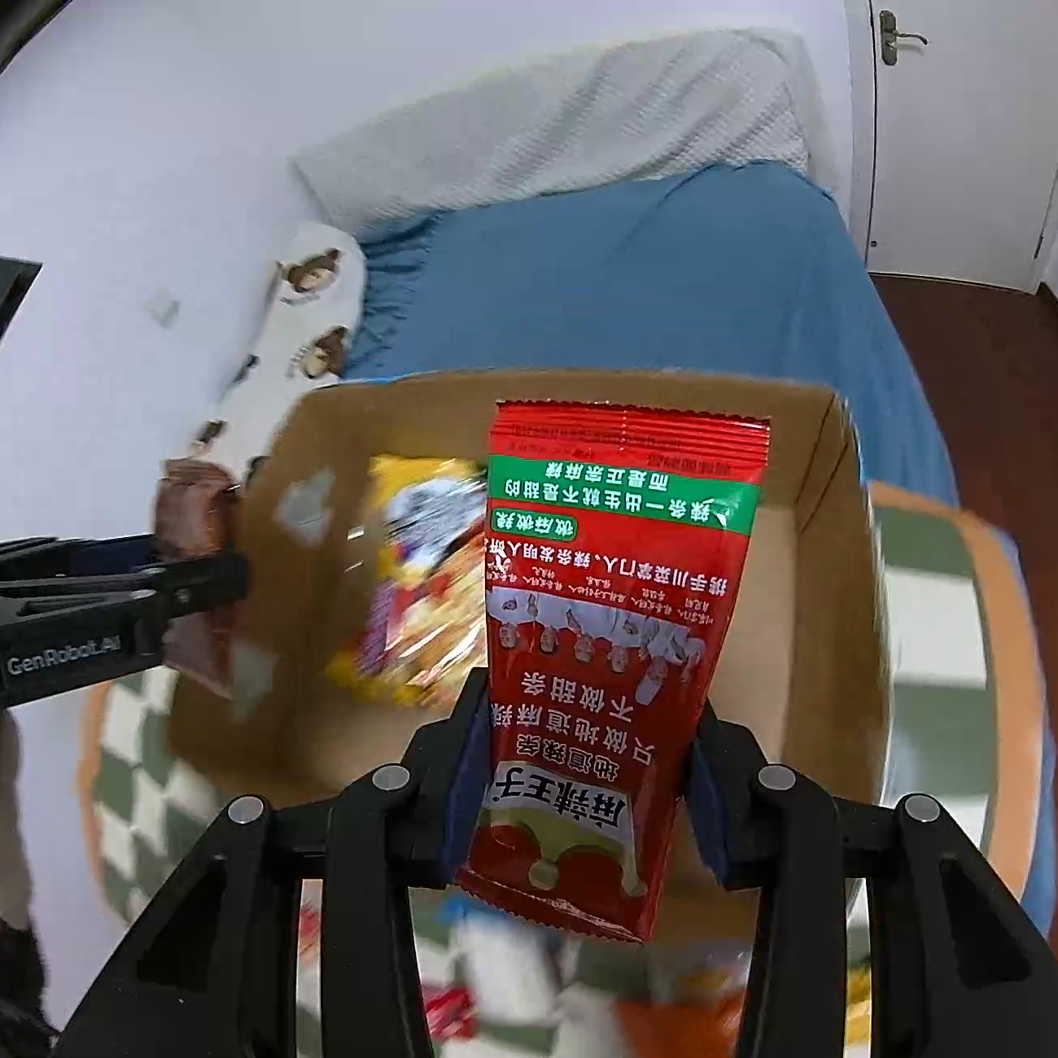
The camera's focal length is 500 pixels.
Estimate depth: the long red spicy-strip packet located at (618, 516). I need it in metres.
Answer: Its depth is about 0.084m.
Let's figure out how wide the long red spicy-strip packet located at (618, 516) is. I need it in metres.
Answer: 0.043m or so.
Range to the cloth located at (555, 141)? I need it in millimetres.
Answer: Roughly 1046mm from the viewpoint.
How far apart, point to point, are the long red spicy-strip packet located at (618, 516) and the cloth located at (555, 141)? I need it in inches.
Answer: Straight line: 58.5in.
